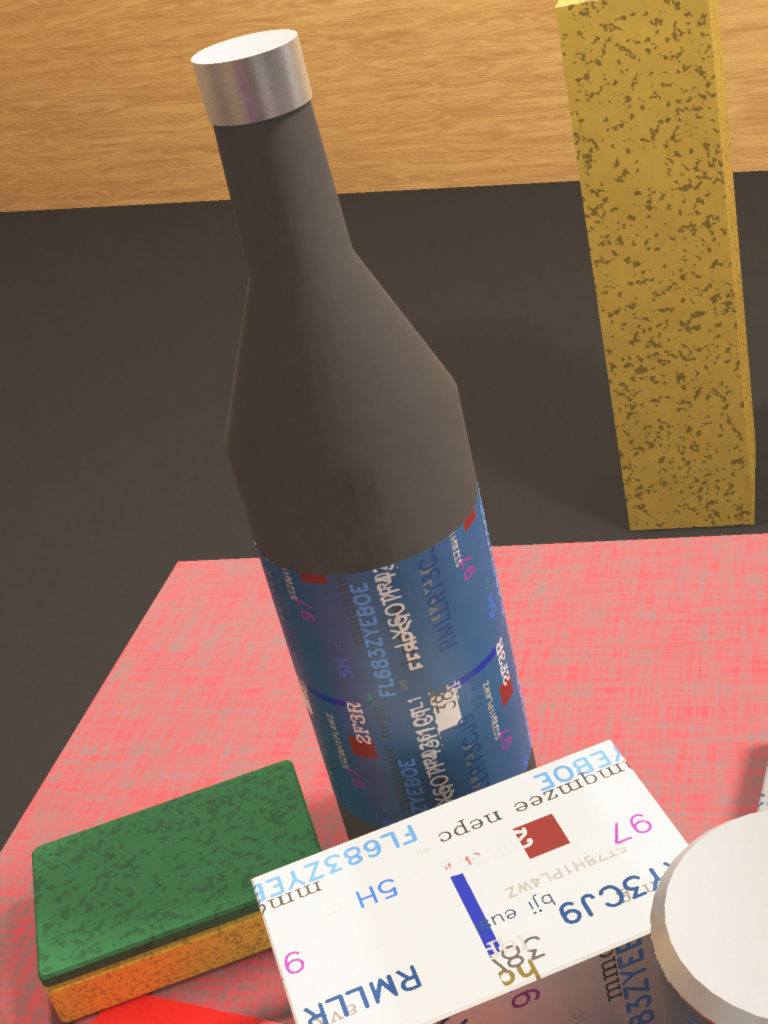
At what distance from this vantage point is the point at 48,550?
2.521 meters

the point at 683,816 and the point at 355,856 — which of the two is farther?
the point at 683,816

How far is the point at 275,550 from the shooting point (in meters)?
0.424

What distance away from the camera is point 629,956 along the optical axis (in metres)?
0.384

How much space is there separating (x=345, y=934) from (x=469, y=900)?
0.126ft

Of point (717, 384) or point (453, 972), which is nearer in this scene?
point (453, 972)

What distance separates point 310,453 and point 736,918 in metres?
0.172

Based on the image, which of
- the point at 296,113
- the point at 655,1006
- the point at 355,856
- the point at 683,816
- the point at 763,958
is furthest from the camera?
the point at 683,816

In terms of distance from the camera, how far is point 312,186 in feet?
1.244

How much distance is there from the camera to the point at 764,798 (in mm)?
463

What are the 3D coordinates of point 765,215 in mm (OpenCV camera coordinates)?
(888, -690, 3144)

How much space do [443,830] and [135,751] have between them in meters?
0.218

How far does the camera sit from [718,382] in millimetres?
1981

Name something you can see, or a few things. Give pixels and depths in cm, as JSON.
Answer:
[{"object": "bottle", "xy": [355, 475], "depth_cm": 39.7}]

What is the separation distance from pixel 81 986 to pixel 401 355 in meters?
0.252

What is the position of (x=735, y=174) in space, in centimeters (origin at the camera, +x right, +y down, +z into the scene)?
(88.7, -85.2, 341.1)

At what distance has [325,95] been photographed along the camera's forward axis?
381.6 centimetres

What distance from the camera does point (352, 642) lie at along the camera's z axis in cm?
42.9
